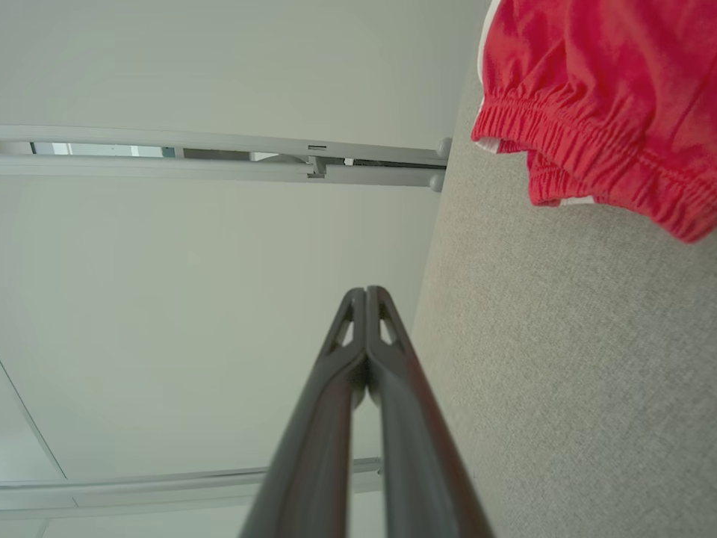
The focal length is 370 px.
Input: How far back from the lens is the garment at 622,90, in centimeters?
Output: 12.7 cm.
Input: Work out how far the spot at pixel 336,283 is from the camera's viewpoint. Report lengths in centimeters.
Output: 88.8 cm.
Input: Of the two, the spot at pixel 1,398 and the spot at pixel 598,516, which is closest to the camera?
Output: The spot at pixel 598,516.
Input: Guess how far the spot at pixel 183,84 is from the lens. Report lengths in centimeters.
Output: 63.6 cm.
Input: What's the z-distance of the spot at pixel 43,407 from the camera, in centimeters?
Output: 97.1 cm.
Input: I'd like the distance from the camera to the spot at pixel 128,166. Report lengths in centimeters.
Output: 63.9 cm.
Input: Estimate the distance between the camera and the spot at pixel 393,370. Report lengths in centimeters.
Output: 7.5 cm.
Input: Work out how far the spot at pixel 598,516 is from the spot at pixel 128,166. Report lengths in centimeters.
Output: 76.4 cm.
